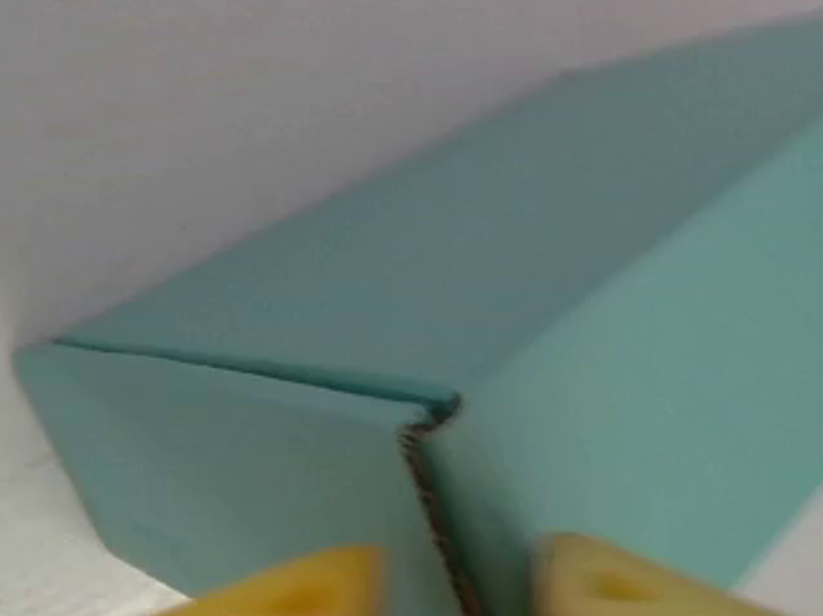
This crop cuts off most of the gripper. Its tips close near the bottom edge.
<question>To get my fingers lined up with the teal-green corrugated-card paper box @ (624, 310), which way and how far do I move sideways (m)?</question>
<answer>Right 0.016m</answer>
<question>How far away along the pointing direction is the teal-green corrugated-card paper box from the gripper fingertips (m)?</question>
<answer>Roughly 0.021m</answer>
<question>Does pointing the jaws straight at the teal-green corrugated-card paper box require an upward or a downward shift in the gripper camera image?</question>
<answer>Up</answer>
